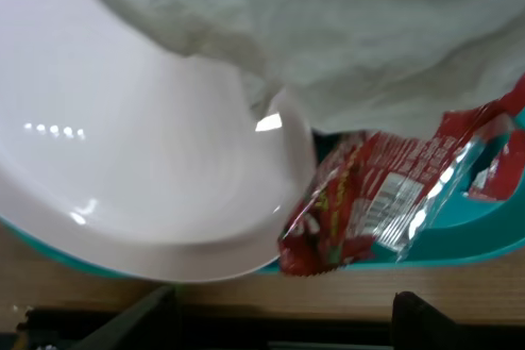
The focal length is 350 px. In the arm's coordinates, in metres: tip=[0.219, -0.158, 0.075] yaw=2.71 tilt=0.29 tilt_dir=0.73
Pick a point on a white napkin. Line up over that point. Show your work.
White napkin: pixel (386, 57)
Where the gripper would land: (298, 200)
Error right in the image ≈ 0.021 m
Error up in the image ≈ 0.056 m
Image right, in the arm's axes = (cos(yaw), sin(yaw)) = (cos(2.71), sin(2.71)) = (-0.908, 0.418)
Image up, in the arm's axes = (-sin(yaw), cos(yaw)) = (-0.418, -0.908)
Move = error right · image right + error up · image up = 0.021 · (-0.908, 0.418) + 0.056 · (-0.418, -0.908) = (-0.042, -0.042) m
Target = tip + move = (0.219, -0.158) + (-0.042, -0.042) = (0.177, -0.200) m
Length of the move = √((-0.042)² + (-0.042)²) = 0.059 m
Lined up to begin with (within 0.02 m)? 0.059 ≥ 0.02, so no
